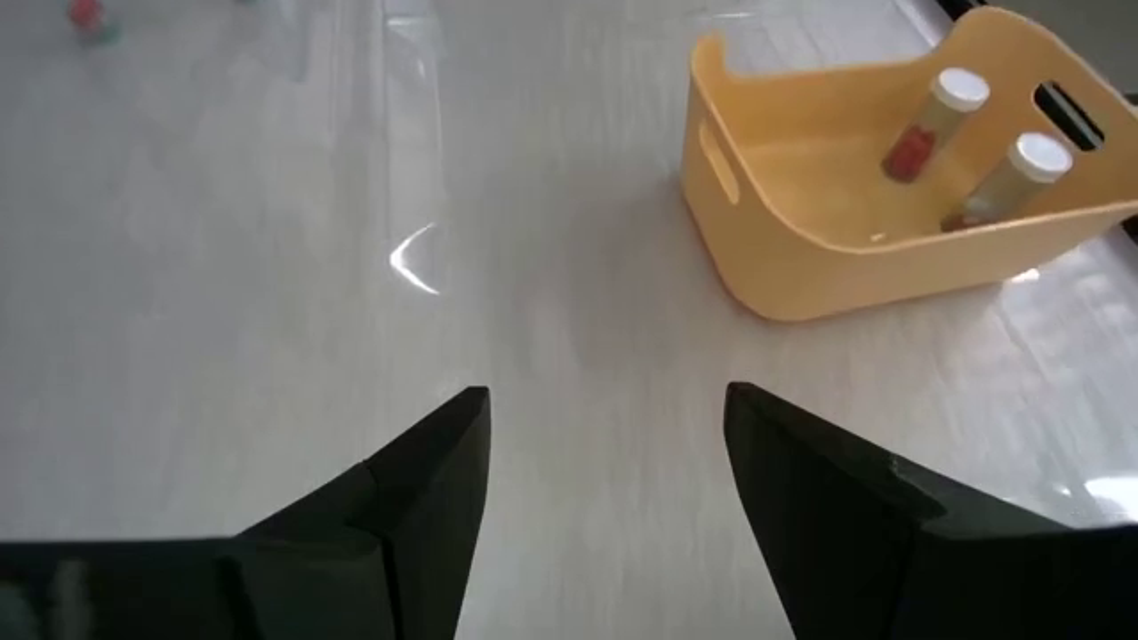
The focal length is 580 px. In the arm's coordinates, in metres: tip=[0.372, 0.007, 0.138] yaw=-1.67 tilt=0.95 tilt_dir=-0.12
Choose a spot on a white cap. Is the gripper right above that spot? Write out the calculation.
White cap: pixel (962, 91)
Spot straight below the gripper: (579, 565)
Error right in the image: about 0.195 m
Error up in the image: about 0.216 m
Image right, in the arm's axes = (cos(yaw), sin(yaw)) = (cos(-1.67), sin(-1.67)) = (-0.099, -0.995)
Image up, in the arm's axes = (-sin(yaw), cos(yaw)) = (0.995, -0.099)
Move = error right * image right + error up * image up = 0.195 * (-0.099, -0.995) + 0.216 * (0.995, -0.099) = (0.196, -0.215) m
Goal = tip + move = (0.372, 0.007) + (0.196, -0.215) = (0.568, -0.208) m
Length of the move = sqrt(0.196^2 + (-0.215)^2) = 0.291 m
Lined up (within 0.02 m)? 0.291 >= 0.02, so no
